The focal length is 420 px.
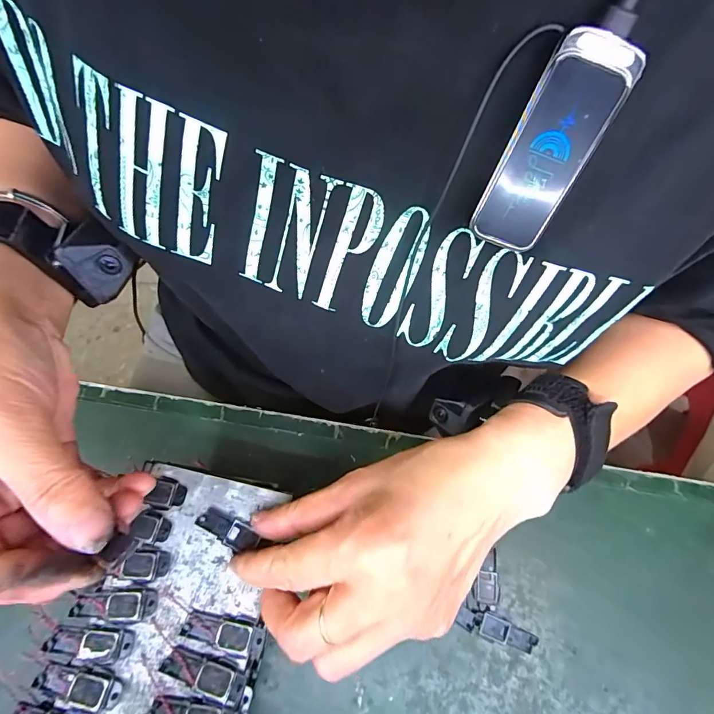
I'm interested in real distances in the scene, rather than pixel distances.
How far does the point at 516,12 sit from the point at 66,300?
0.800 feet

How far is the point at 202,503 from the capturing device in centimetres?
23.1

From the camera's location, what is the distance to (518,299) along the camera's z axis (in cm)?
17.8

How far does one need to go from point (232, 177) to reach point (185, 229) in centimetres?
3.5

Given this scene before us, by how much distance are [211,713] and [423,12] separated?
0.287 m

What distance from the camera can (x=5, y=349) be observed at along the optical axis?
170 millimetres

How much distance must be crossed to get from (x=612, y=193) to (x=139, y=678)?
0.965 feet

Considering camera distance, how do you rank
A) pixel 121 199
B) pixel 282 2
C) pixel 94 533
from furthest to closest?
pixel 121 199, pixel 94 533, pixel 282 2

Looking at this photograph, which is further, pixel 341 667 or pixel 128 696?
pixel 128 696

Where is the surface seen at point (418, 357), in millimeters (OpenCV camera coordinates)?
(31, 0, 211)

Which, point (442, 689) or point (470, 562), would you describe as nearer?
point (470, 562)

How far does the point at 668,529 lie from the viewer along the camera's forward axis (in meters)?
0.287

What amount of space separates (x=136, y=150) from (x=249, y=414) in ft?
0.622

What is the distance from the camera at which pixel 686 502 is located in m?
0.297

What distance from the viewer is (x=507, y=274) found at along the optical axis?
173 millimetres

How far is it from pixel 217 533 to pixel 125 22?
22.5 centimetres

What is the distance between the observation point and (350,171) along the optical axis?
0.161 meters

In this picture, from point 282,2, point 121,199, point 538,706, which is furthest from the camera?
point 538,706

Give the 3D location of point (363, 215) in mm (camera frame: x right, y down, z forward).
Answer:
(3, -59, 175)

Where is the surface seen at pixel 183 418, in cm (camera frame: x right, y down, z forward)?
(-12.8, 4.6, 31.0)

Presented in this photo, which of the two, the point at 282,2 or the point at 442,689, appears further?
the point at 442,689

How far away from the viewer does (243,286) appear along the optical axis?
20.8 centimetres

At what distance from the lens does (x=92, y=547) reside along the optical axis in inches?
6.19
